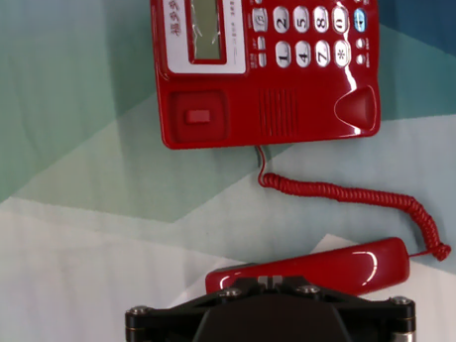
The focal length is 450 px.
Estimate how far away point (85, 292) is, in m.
0.445
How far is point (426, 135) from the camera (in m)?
0.451
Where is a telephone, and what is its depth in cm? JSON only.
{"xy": [266, 50], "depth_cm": 39.8}
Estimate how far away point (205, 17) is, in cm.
38.6
